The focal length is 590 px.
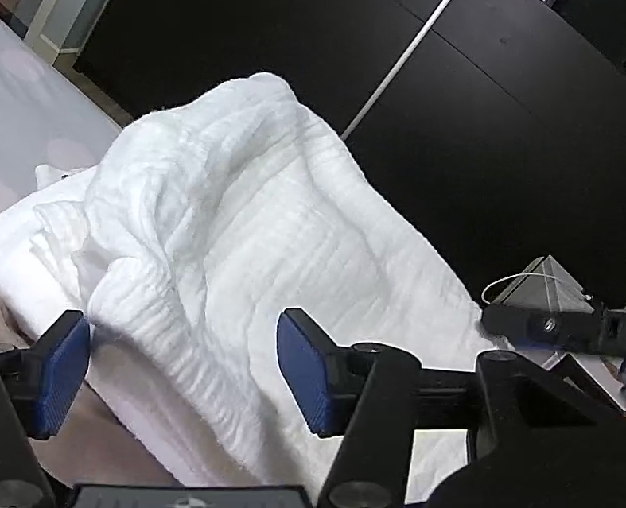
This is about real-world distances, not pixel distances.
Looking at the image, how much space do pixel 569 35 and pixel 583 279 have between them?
1.963 feet

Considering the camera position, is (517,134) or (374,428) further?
(517,134)

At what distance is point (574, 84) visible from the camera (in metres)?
1.262

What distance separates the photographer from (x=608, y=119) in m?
1.260

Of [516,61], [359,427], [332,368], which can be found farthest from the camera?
[516,61]

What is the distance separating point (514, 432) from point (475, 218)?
1.434 meters

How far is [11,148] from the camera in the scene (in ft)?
1.637

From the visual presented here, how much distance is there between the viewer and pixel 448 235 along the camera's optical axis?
4.886 feet

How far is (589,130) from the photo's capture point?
4.214 ft

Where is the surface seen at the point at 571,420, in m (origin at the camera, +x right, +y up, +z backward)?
(0.041, -0.027, -0.082)

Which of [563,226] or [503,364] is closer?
[503,364]

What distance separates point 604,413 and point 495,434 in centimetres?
2.1

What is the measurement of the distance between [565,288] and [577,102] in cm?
51.0

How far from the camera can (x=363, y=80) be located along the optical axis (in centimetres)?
142.2

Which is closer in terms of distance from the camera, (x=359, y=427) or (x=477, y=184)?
(x=359, y=427)

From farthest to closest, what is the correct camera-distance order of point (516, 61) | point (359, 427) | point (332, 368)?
point (516, 61) > point (332, 368) > point (359, 427)

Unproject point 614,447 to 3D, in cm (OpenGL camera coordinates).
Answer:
(4.2, -2.7, -6.9)

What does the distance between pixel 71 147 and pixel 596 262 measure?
50.54 inches

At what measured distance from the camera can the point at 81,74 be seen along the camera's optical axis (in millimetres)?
1688

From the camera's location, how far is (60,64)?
5.343 ft

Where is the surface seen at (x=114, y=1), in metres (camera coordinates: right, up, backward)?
(-0.575, 0.749, -1.544)

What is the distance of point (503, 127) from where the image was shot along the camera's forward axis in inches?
53.30

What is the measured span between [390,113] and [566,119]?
0.449 m
